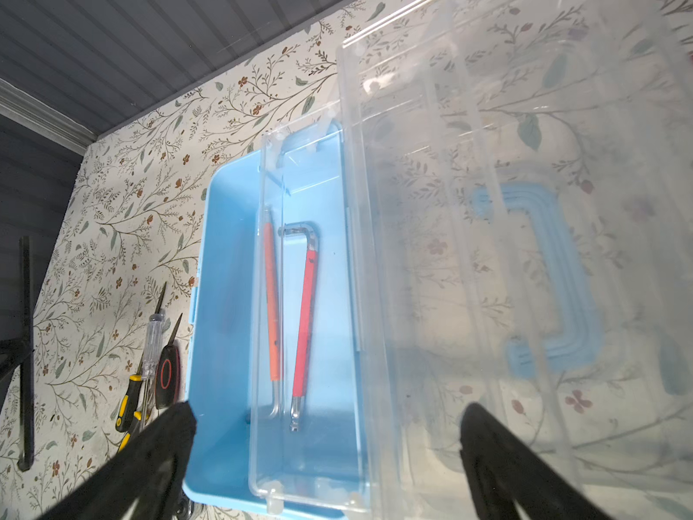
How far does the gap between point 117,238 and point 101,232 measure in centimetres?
6.6

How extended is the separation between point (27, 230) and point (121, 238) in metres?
0.320

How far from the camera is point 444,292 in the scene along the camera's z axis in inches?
9.41

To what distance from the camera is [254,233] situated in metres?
0.335

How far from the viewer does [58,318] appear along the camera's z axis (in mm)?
490

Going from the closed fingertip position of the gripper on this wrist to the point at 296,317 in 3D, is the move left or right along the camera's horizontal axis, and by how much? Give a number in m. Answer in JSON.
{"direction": "left", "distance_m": 0.043}

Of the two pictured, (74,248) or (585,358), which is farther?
(74,248)

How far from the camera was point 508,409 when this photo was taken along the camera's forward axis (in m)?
0.204

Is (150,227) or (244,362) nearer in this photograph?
(244,362)

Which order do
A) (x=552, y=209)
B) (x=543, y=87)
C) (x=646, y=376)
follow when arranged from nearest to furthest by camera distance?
1. (x=646, y=376)
2. (x=552, y=209)
3. (x=543, y=87)

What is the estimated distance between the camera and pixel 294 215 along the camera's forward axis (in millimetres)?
321

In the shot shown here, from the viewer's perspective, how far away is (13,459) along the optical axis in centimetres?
43.4

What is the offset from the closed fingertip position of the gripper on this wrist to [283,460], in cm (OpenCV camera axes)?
(-3.1, 6.5, 8.1)

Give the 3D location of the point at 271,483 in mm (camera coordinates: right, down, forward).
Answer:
(-42, 116, 161)

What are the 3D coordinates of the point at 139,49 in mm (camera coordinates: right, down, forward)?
(-368, -351, 484)

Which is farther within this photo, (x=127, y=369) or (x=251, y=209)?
(x=127, y=369)

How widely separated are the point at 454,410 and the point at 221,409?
19.2 cm

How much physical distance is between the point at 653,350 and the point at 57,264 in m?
0.847

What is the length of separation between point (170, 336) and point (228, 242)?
0.530ft

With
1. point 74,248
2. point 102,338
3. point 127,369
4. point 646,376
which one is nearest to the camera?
point 646,376

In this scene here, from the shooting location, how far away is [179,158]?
1.504 feet

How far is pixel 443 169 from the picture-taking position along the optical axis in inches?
10.49

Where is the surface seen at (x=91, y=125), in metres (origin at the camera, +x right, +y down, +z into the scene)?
(-0.621, -0.307, 0.657)

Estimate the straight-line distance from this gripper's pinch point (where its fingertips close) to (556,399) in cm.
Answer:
17.5

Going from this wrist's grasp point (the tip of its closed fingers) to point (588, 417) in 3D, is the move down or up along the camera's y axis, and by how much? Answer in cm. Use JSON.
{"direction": "down", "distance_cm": 4.0}

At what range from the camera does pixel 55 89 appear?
0.557m

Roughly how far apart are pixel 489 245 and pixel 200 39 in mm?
550
